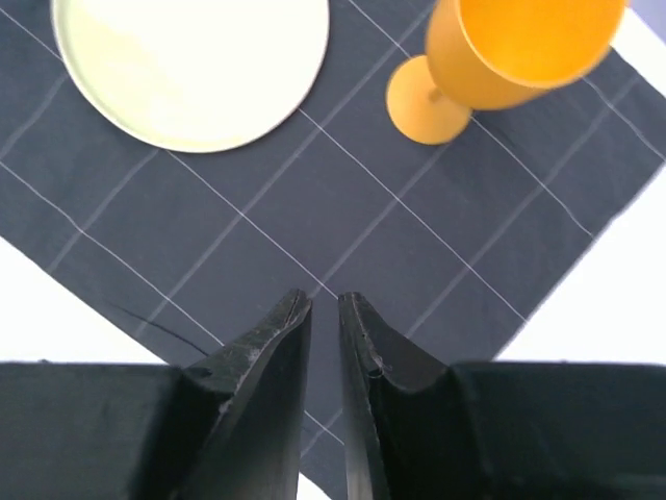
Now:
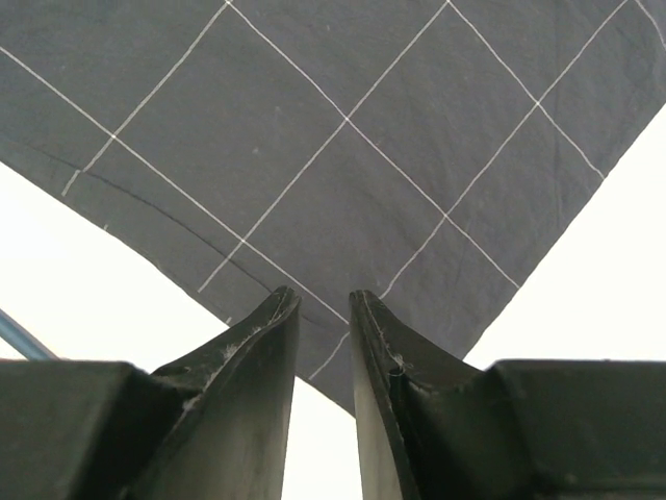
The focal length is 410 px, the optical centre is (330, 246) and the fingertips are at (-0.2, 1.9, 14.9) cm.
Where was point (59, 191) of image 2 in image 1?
[133, 334]
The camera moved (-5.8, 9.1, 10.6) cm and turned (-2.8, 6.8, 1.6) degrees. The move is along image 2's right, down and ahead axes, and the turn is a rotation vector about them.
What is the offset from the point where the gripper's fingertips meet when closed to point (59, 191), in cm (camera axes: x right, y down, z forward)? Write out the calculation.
Same point in image 1: (133, 334)
Lens distortion: small
Without the rotation = (133, 334) rotated by (2.8, -6.8, -1.6) degrees = (74, 325)
Parallax in y = 325 - 191 = 134 px
Pixels from centre = 325 - 246 = 79 px
Depth = (focal length * move down - pixels from centre * move ahead) / parallax = (410 * 9.1 - 79 * 10.6) / 134 = (3731 - 837.4) / 134 = 2893.6 / 134 = 21.6 cm
Right of the camera: about -14.4 cm
Down from the camera: about -3.0 cm
From the fingertips = (right, down, depth) - fingertips = (-14.4, -3.0, 21.6) - (-0.2, 1.9, 14.9) = (-14.2, -4.9, 6.7) cm
Would the fingertips close on that exact spot? no
